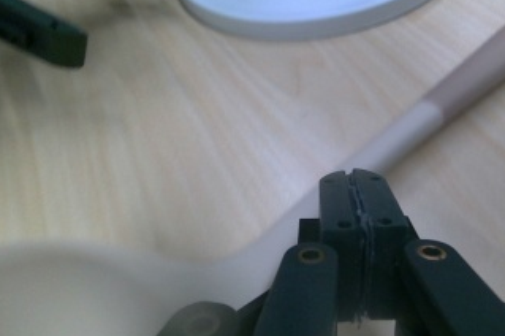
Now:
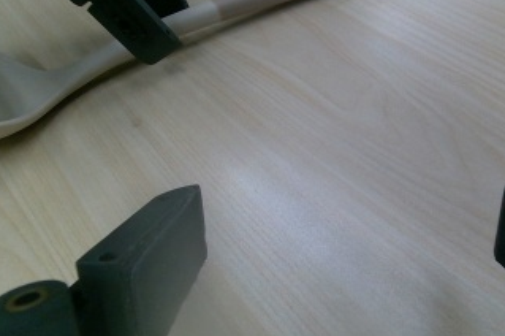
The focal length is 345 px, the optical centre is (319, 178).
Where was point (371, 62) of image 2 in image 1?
[490, 205]
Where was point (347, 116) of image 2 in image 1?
hidden
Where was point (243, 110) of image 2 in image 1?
hidden
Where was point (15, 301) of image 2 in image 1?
on the gripper
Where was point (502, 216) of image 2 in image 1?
on the gripper
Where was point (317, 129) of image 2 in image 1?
hidden
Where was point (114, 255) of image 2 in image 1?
on the gripper
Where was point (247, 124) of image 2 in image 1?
hidden
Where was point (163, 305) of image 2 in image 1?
on the gripper
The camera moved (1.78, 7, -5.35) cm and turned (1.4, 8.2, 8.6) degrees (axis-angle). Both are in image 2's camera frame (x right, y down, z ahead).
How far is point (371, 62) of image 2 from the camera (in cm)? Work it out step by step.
Same point in image 1: (490, 205)
Lens distortion: small
Corrected for the turn = (490, 205) rotated by (-1.4, -8.2, -8.6) degrees = (435, 191)
Disparity in y = 191 - 62 = 129 px
Pixels from centre = 191 - 178 = 13 px
Depth = (focal length * move down - pixels from centre * move ahead) / disparity = (345 * 7 - 13 * (-5.35)) / 129 = (2415 - (-69.55)) / 129 = 2484.55 / 129 = 19.3 cm
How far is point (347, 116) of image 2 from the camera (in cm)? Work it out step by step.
Same point in image 1: hidden, so can't triangulate
Depth by eye ≈ 17.3 cm
